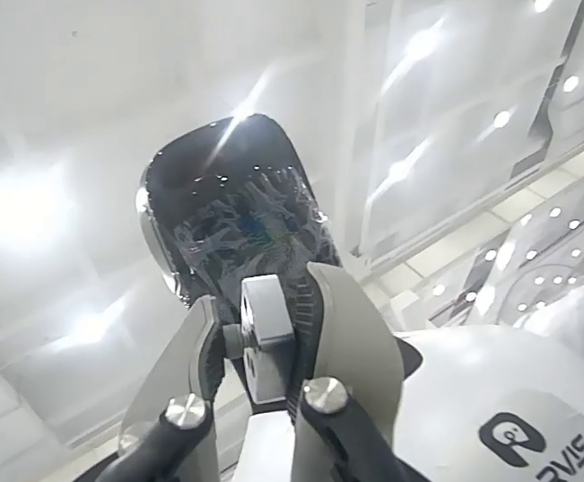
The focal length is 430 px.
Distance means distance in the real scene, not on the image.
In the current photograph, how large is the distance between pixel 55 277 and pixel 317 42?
3255 mm

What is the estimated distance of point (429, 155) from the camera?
531.5 centimetres

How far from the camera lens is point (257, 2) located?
12.203 feet

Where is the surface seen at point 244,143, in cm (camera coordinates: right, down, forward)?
(-3.7, -8.3, 38.2)

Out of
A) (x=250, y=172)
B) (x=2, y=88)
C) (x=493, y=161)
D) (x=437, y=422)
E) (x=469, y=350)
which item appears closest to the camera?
(x=437, y=422)

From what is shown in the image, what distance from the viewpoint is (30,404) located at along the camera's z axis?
4438 mm

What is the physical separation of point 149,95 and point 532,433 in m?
3.90

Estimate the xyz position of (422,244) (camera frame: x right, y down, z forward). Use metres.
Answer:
(1.677, 0.073, 5.641)

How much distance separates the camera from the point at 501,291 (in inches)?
235.26

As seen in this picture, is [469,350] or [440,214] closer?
[469,350]

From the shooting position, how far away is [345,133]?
15.303 feet

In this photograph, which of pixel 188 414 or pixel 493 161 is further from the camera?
pixel 493 161

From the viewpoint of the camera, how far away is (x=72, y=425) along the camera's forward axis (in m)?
4.82

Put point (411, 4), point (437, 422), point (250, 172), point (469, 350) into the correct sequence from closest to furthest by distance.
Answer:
point (437, 422) → point (469, 350) → point (250, 172) → point (411, 4)

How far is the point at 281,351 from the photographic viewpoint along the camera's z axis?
115 mm

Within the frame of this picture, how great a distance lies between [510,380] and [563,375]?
0.04 m

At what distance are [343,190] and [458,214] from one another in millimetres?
1824

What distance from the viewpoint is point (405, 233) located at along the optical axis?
5.83m

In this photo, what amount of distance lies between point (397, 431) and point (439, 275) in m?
5.26

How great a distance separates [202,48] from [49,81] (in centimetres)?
125.4

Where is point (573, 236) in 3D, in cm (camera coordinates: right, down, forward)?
(382.6, -2.6, 620.1)

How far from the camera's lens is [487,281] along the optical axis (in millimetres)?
5929

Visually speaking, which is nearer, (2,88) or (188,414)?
(188,414)
